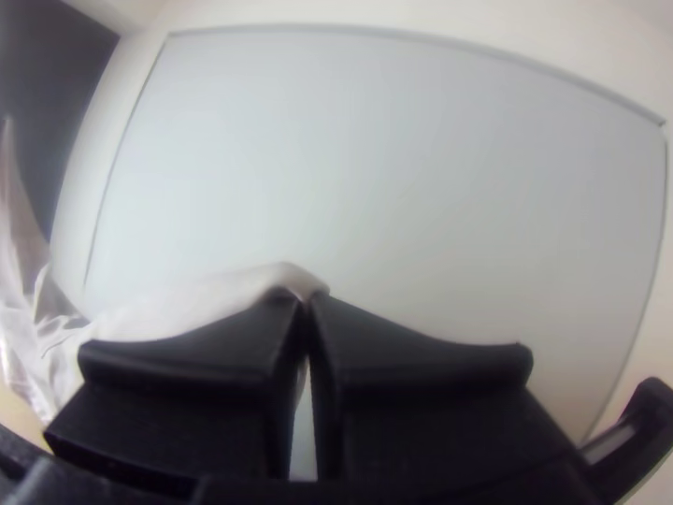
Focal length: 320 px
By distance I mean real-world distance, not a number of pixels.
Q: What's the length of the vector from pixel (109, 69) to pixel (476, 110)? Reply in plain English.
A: The distance separating pixel (109, 69) and pixel (476, 110) is roughly 180.8 centimetres.
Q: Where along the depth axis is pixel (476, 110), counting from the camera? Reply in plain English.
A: The z-distance from the camera to pixel (476, 110) is 68.2 centimetres.
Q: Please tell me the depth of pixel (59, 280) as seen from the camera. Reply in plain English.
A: Pixel (59, 280) is at a depth of 125.2 centimetres.
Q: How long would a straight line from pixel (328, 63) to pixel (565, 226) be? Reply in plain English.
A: As the crow flies, pixel (328, 63) to pixel (565, 226) is 77.0 centimetres.
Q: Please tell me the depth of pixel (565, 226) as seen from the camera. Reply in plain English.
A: Pixel (565, 226) is at a depth of 60.5 centimetres.
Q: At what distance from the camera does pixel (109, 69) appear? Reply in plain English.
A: The camera's distance to pixel (109, 69) comes out to 122.7 centimetres.
